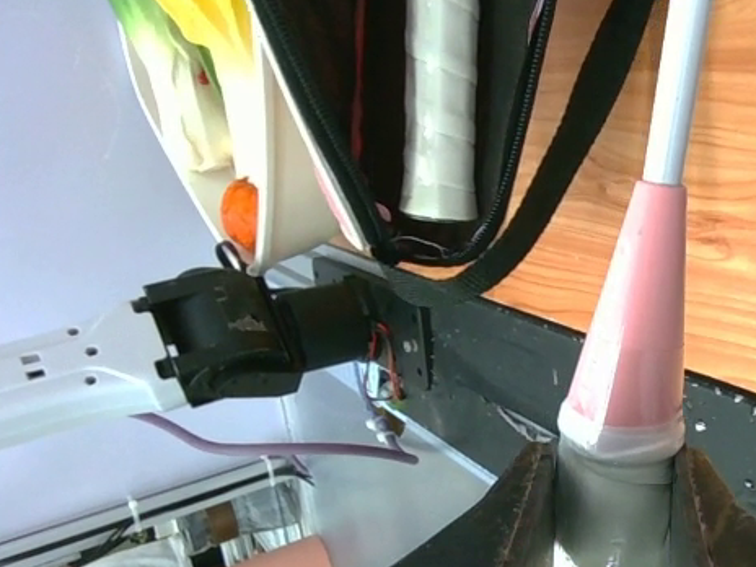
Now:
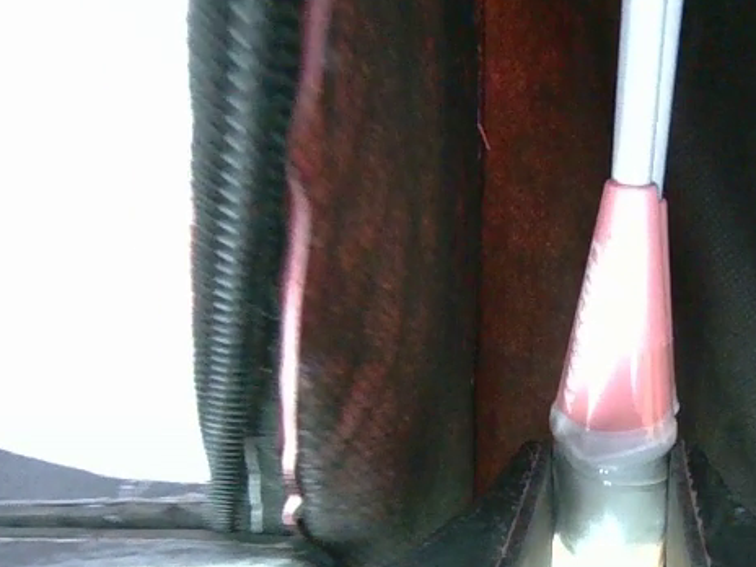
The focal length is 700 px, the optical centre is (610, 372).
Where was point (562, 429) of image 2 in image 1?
moved
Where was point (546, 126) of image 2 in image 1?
out of view
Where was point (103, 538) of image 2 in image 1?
out of view
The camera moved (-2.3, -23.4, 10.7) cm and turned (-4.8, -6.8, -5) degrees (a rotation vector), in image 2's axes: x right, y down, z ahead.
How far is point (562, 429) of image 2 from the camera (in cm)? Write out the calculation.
In image 1: it moved, so can't triangulate
Depth: about 13.0 cm
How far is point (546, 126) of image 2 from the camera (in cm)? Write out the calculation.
In image 1: out of view, so can't triangulate
Depth: about 14.3 cm
